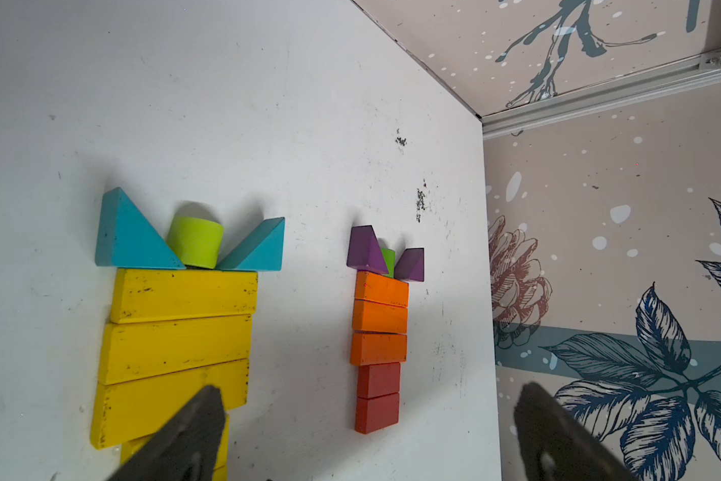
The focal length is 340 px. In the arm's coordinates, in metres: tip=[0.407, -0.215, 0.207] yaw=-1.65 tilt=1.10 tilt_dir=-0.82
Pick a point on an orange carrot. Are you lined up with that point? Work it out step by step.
Orange carrot: pixel (378, 319)
Spot straight below the gripper: (127, 347)
Error right in the picture ≈ 0.243 m
Error up in the picture ≈ 0.004 m
Picture right, in the arm's axes = (cos(yaw), sin(yaw)) = (cos(-1.65), sin(-1.65)) = (-0.079, -0.997)
Picture up, in the arm's axes = (-sin(yaw), cos(yaw)) = (0.997, -0.079)
Move = error right × picture right + error up × picture up = 0.243 × (-0.079, -0.997) + 0.004 × (0.997, -0.079) = (-0.015, -0.243) m
Goal = tip + move = (0.407, -0.215) + (-0.015, -0.243) = (0.392, -0.458) m
Length of the move = √((-0.015)² + (-0.243)²) = 0.243 m
Lined up (within 0.02 m)? 0.243 ≥ 0.02, so no
